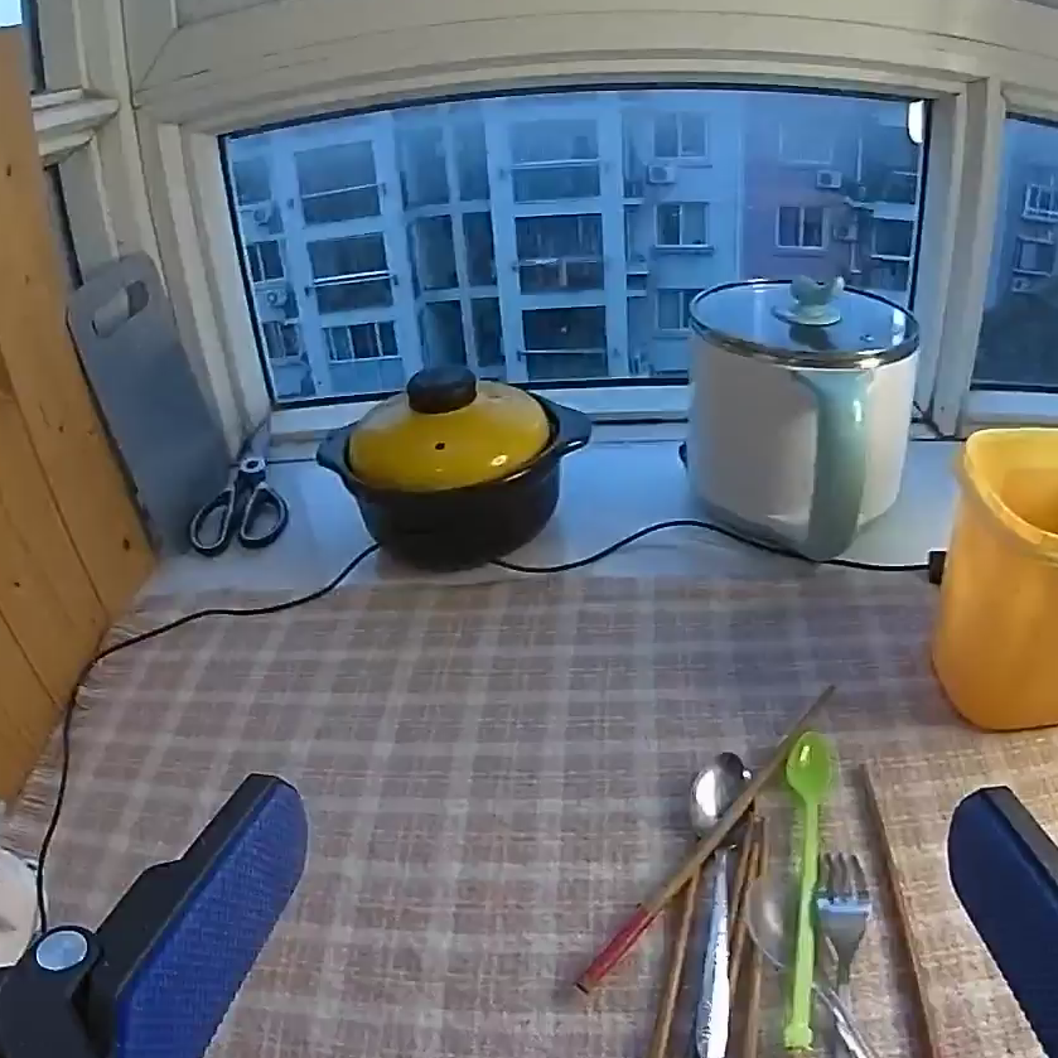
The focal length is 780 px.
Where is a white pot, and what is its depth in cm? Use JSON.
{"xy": [802, 371], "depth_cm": 46.1}
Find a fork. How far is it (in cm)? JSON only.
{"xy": [844, 888], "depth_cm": 32.7}
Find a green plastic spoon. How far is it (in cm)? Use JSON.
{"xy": [808, 769], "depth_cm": 38.4}
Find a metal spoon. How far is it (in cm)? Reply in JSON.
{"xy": [725, 774], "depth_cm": 37.7}
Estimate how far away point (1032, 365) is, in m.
0.701
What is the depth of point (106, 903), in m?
0.318
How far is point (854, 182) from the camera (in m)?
0.603
